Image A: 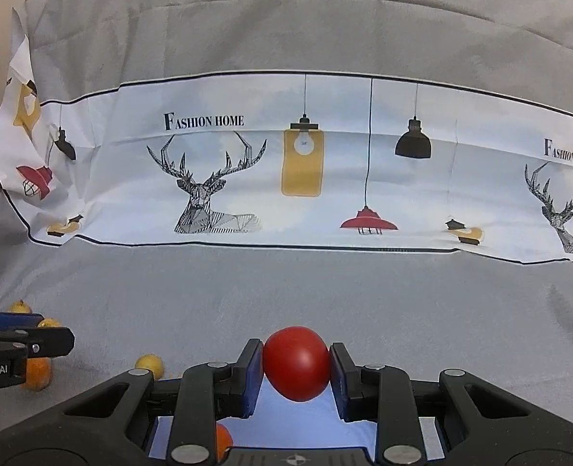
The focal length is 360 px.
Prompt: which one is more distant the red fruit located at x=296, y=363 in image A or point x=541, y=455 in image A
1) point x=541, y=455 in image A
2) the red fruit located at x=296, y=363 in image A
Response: 2)

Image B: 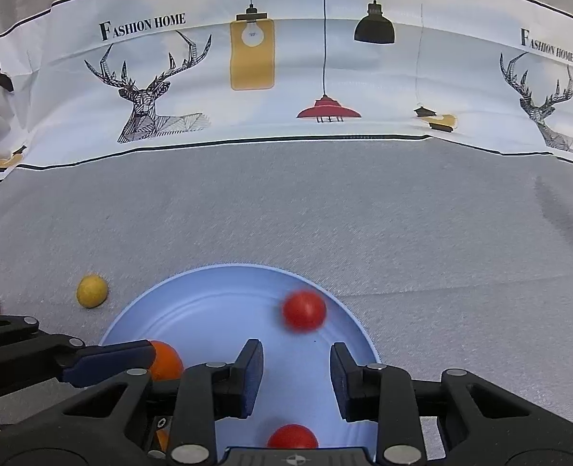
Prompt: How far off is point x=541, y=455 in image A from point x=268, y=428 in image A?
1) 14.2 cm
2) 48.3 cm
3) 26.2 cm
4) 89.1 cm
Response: 3)

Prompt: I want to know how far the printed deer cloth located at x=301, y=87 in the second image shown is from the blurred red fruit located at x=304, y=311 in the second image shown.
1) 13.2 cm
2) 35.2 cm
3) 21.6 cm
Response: 2)

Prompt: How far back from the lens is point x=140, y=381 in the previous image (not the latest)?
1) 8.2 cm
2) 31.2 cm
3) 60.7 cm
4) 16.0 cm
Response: 1)

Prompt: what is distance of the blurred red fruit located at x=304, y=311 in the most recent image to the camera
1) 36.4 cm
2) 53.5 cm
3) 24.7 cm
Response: 3)

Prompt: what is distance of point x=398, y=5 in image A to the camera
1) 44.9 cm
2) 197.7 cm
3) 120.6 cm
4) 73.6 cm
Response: 1)

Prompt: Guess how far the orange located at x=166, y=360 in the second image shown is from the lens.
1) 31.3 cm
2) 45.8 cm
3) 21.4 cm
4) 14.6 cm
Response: 3)

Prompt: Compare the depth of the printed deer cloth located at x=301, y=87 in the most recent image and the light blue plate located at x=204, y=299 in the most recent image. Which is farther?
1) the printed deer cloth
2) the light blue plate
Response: 1)

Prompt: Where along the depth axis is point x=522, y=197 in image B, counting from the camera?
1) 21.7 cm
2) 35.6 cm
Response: 2)

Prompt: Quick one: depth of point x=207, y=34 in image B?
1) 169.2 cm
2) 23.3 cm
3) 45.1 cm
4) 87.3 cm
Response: 3)

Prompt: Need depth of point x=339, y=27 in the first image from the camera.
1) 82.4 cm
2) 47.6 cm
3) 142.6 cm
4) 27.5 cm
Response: 2)

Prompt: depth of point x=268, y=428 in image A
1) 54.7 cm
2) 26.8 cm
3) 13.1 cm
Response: 2)

